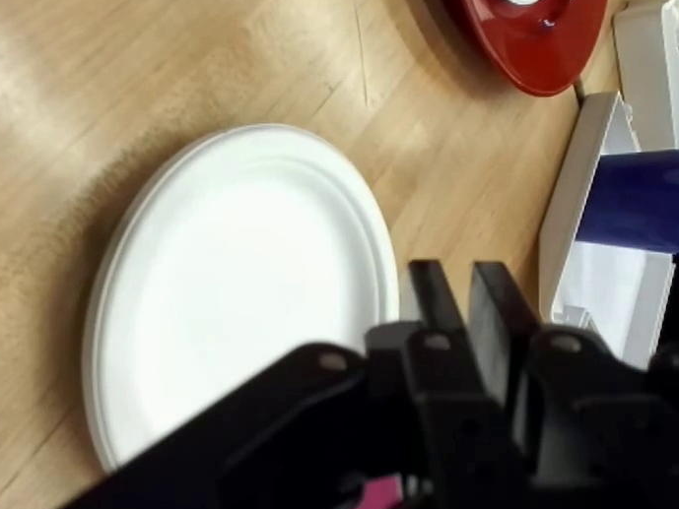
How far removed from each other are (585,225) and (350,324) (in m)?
0.272

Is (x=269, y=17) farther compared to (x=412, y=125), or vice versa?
(x=412, y=125)

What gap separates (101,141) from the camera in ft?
0.747

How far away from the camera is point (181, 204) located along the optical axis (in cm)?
24.3

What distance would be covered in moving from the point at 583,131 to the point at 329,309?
0.314 metres

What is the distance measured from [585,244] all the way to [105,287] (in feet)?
1.406

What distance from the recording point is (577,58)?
0.478m

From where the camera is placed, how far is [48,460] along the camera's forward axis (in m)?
0.224

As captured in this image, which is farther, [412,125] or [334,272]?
[412,125]

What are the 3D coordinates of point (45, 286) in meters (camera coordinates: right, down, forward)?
(-0.088, 0.010, 0.217)

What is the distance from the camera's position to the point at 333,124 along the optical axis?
317 millimetres

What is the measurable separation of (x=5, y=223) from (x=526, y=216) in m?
0.352

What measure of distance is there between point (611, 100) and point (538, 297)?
0.163 metres

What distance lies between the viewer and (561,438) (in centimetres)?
11.5

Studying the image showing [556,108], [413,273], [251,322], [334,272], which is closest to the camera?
[413,273]

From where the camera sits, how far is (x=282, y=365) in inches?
4.65

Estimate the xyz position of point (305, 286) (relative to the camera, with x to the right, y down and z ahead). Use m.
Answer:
(-0.014, 0.013, 0.296)

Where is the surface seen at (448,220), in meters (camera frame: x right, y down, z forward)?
(0.061, -0.019, 0.402)

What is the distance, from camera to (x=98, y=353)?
222 millimetres

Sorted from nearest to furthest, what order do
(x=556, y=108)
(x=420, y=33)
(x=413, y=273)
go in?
1. (x=413, y=273)
2. (x=420, y=33)
3. (x=556, y=108)

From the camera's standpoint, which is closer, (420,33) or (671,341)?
(420,33)

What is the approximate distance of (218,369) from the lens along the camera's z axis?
0.868 ft
